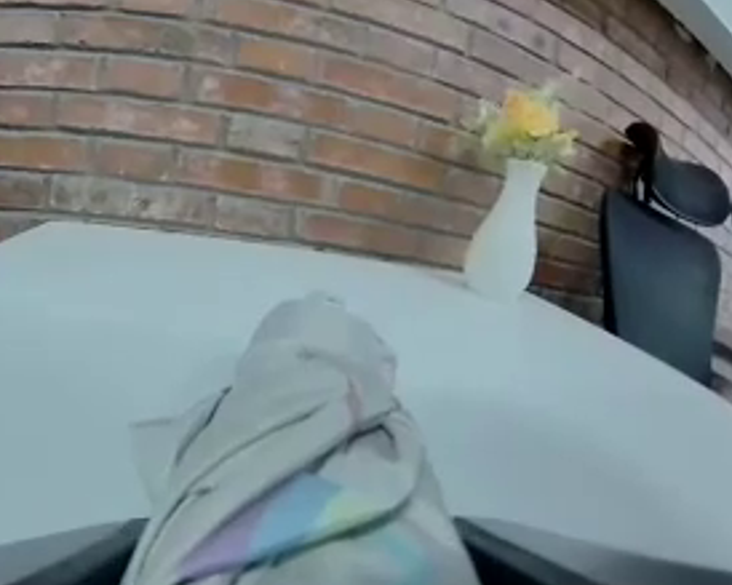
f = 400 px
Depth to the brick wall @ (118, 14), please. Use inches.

17.4in

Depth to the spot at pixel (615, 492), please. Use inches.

7.8in

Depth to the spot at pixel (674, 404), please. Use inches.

14.0in

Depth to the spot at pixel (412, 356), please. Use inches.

12.5in

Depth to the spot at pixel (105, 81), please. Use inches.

18.2in

